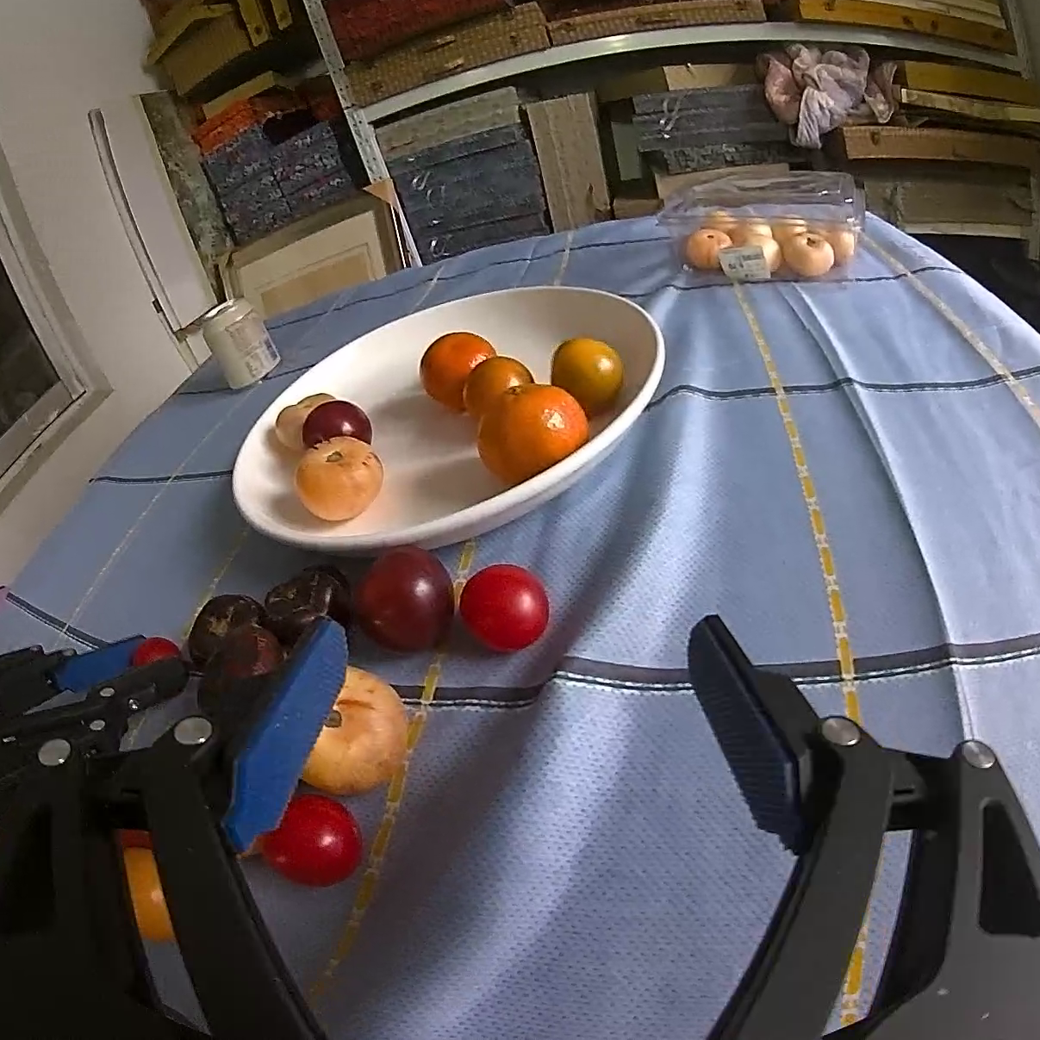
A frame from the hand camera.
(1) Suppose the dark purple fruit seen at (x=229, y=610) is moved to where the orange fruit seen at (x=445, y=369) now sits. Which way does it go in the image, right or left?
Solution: Right.
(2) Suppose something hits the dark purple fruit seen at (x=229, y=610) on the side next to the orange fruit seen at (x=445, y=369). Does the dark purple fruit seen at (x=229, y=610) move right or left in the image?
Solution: Left.
